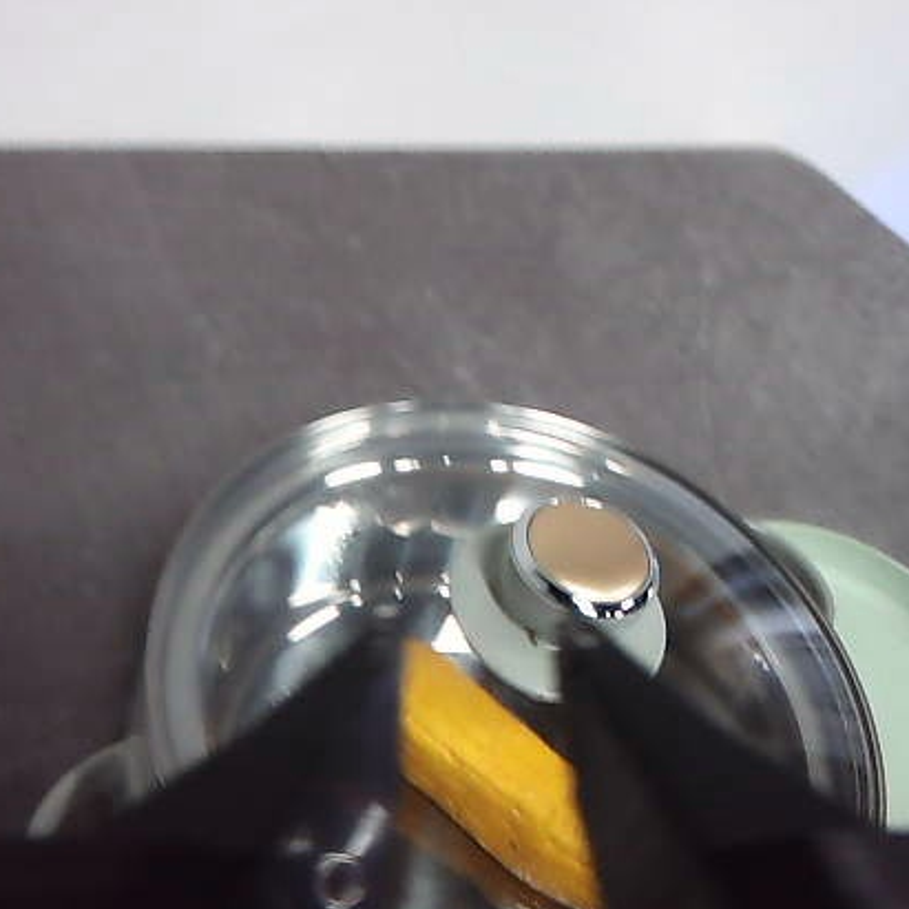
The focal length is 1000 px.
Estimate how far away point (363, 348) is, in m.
0.65
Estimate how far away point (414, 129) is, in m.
0.84
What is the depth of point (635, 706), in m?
0.10
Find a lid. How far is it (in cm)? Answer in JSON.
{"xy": [494, 547], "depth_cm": 31.3}
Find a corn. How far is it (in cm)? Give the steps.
Location: (474, 757)
Endpoints: (462, 828), (541, 739)
Size in the image = sqrt((541 - 462)**2 + (828 - 739)**2) = 119 px
Actual size ~ 4.2 cm
Depth = focal length * actual size / size in the image = 1000 * 4.2 / 119 = 35.3 cm
